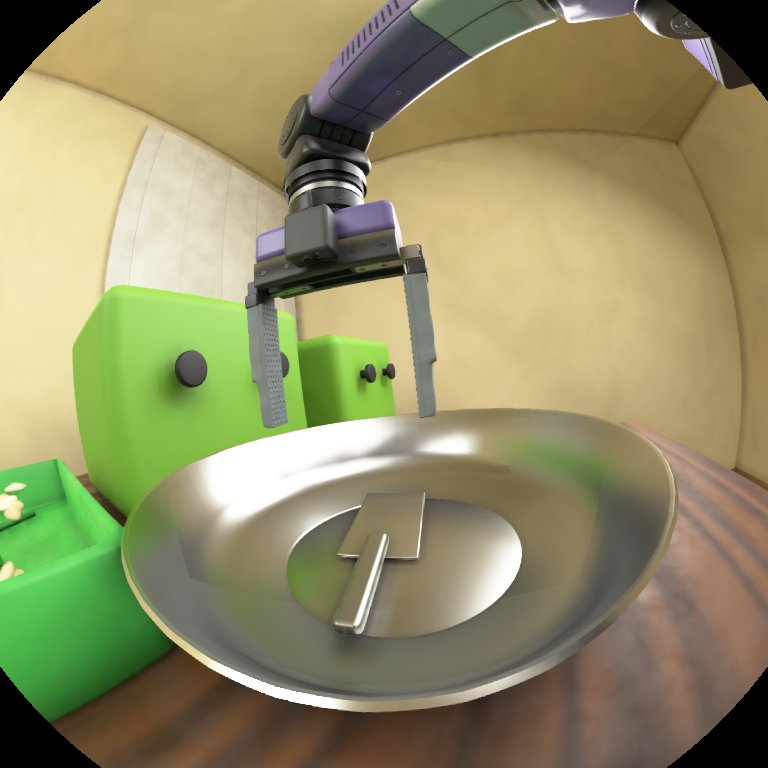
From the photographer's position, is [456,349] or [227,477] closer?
[227,477]

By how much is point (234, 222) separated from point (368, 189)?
960mm

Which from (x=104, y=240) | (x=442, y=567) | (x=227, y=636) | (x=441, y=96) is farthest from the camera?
(x=441, y=96)

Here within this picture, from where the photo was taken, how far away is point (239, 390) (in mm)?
475

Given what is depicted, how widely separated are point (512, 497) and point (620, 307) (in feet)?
5.456

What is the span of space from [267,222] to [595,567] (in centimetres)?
221.5

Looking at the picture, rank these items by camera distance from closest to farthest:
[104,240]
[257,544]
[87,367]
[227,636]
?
[227,636] → [257,544] → [87,367] → [104,240]

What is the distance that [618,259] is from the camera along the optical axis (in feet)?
3.967

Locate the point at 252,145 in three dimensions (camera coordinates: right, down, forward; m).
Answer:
(-0.852, -1.545, 1.267)

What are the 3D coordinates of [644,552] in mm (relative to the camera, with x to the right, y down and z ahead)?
(107, 69, 68)

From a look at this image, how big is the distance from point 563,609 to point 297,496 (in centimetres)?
33.3

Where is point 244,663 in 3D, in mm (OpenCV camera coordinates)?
(-54, 107, 63)

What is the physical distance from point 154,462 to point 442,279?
1.653 metres

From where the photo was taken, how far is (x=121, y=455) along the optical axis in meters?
0.258

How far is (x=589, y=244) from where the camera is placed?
127.1cm

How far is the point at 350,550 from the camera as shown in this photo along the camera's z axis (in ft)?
0.810

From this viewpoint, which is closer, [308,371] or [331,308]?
[308,371]

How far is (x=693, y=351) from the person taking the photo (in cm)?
104.7

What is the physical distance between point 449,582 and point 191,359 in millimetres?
412

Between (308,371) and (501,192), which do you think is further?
(501,192)

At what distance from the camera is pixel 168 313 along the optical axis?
1.117 feet

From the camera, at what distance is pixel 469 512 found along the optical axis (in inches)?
12.07

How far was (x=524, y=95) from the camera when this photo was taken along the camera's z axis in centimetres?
94.2
